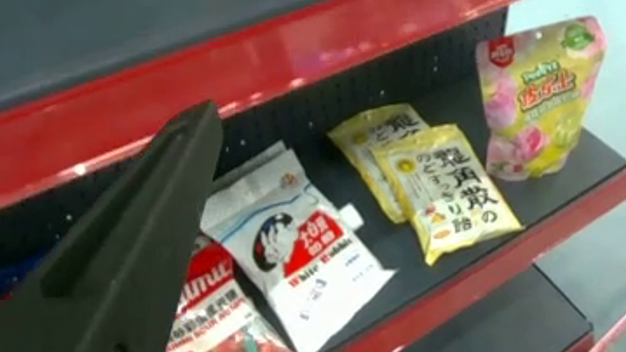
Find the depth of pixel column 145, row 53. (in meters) around 0.307 m
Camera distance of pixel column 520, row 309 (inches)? around 39.2 in
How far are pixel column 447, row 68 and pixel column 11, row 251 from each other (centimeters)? around 62.3 cm
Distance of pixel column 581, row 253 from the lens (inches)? around 46.6 in
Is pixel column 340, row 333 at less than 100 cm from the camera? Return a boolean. true
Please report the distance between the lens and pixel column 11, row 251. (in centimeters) around 72.2 cm
